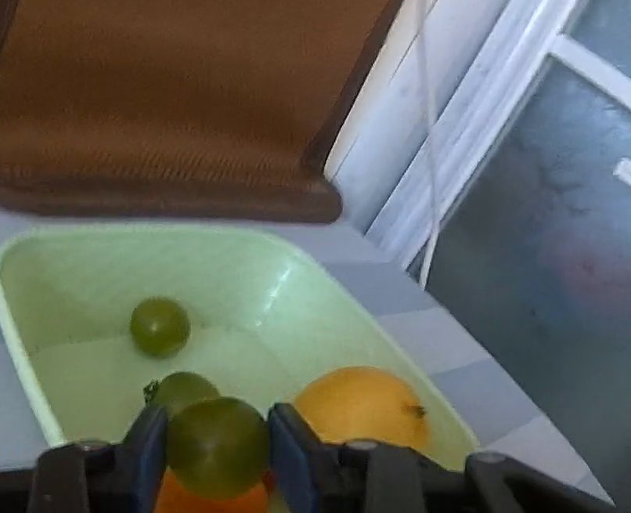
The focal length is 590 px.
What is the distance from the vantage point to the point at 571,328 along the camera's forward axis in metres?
0.496

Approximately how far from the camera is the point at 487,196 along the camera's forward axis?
0.551 m

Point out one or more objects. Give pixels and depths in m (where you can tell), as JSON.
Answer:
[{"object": "green tomato", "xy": [217, 438], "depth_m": 0.133}, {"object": "yellow fruit", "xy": [362, 406], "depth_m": 0.214}, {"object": "green bowl", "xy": [25, 340]}]

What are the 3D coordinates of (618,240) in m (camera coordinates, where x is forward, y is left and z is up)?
(0.463, -0.268, 0.016)

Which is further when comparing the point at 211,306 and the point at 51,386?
the point at 211,306

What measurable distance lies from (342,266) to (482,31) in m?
0.294

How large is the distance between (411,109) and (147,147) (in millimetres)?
289

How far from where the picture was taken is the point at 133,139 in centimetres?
41.2

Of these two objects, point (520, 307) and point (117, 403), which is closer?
point (117, 403)

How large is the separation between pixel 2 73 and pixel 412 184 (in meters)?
0.405

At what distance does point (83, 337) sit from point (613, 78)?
0.470 meters

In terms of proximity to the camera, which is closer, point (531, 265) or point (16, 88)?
point (16, 88)

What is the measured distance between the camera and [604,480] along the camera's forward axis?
0.469 meters

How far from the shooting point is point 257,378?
0.926ft

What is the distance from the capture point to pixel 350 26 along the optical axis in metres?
0.482

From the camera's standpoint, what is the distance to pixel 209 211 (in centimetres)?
42.2

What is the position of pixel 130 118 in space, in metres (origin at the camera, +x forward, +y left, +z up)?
(0.401, 0.132, 0.102)

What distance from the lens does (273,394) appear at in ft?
0.913
